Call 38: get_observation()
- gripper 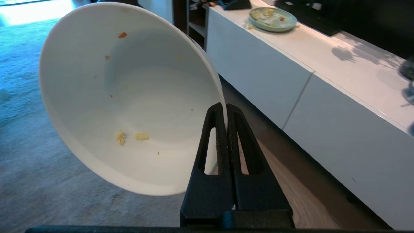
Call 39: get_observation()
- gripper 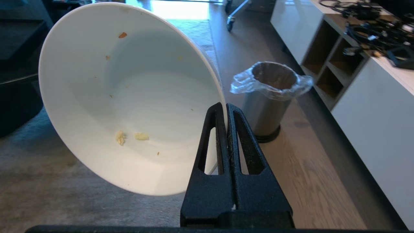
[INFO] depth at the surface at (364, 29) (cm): 87
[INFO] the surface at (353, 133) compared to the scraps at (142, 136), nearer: scraps at (142, 136)
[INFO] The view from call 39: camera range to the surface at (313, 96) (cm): 123
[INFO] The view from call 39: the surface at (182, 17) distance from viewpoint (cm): 185
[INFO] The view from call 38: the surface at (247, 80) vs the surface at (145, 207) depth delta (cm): 21
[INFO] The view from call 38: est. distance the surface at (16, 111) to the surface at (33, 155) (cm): 32
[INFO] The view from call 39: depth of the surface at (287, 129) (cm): 106
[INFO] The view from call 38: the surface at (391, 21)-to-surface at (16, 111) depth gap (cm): 24
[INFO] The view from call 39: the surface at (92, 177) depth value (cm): 80
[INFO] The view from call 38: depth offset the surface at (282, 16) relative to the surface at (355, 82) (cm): 26
